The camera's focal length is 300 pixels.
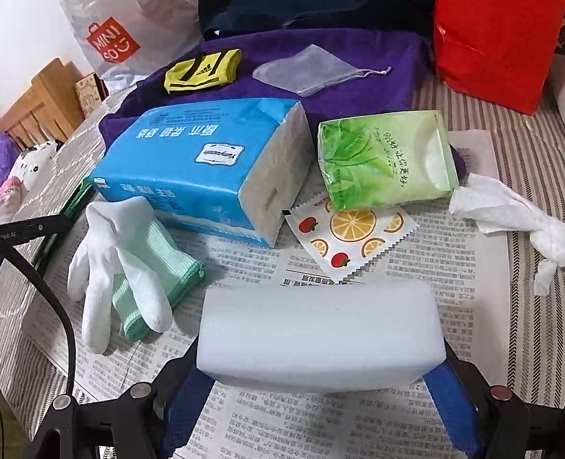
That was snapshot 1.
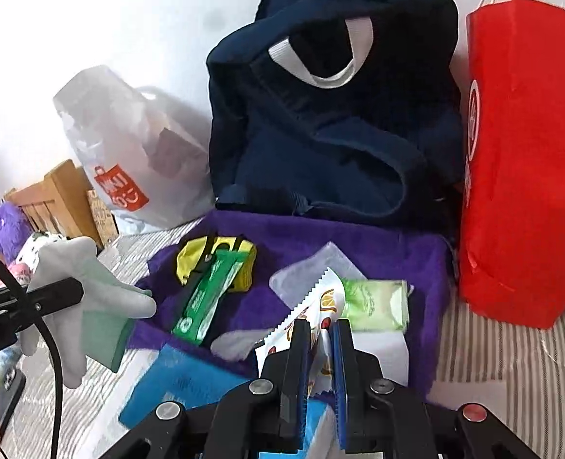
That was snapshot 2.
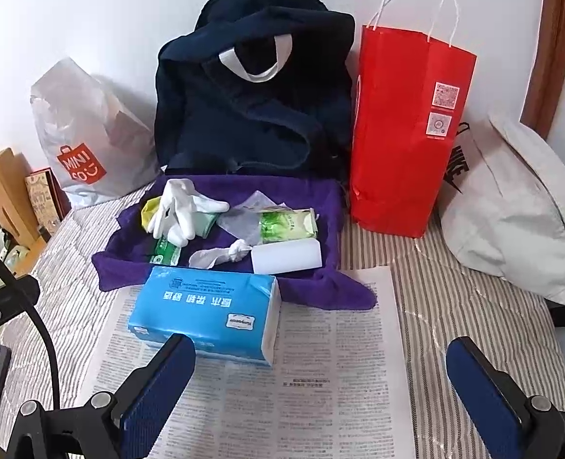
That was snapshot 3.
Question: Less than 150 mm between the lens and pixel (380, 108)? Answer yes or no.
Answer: no

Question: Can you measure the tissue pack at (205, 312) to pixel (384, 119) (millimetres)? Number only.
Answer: 284

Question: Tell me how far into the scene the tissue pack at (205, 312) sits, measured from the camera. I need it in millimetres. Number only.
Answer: 284

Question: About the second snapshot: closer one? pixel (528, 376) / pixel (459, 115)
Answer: pixel (528, 376)

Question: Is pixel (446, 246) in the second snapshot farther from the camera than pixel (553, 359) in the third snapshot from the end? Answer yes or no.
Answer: yes

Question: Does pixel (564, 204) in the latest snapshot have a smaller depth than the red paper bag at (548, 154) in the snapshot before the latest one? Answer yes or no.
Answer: no

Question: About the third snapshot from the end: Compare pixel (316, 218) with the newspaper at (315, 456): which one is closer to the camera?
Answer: newspaper at (315, 456)

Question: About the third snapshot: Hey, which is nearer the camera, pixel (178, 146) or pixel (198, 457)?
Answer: pixel (198, 457)

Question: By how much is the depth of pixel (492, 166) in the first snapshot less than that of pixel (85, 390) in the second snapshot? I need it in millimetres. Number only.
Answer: 99

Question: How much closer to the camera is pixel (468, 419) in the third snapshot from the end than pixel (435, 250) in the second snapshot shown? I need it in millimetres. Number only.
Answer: 225

